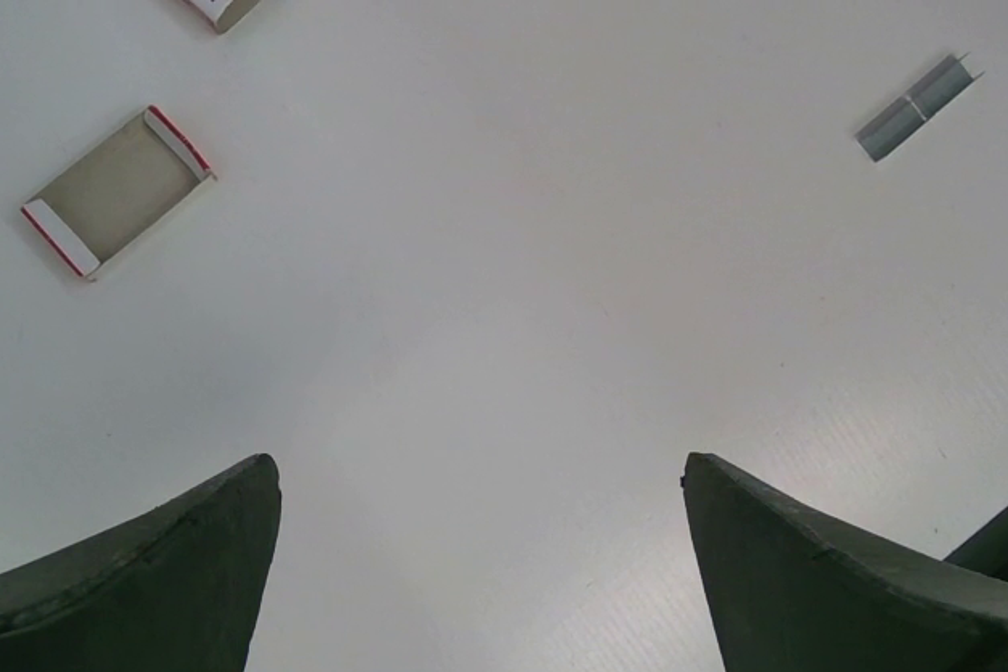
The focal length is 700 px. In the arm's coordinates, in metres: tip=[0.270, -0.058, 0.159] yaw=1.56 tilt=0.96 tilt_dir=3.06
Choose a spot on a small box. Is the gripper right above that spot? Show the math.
Small box: pixel (142, 169)
Spot straight below the gripper: (450, 457)
Gap right in the picture ≈ -0.130 m
Gap up in the picture ≈ 0.121 m
Picture right, in the arm's axes = (cos(yaw), sin(yaw)) = (cos(1.56), sin(1.56)) = (0.011, 1.000)
Picture up, in the arm's axes = (-sin(yaw), cos(yaw)) = (-1.000, 0.011)
Move = gap right · picture right + gap up · picture up = -0.130 · (0.011, 1.000) + 0.121 · (-1.000, 0.011) = (-0.122, -0.129) m
Target = tip + move = (0.270, -0.058) + (-0.122, -0.129) = (0.148, -0.187) m
Distance to move = √((-0.122)² + (-0.129)²) = 0.178 m
Lined up (within 0.02 m)? 0.178 ≥ 0.02, so no
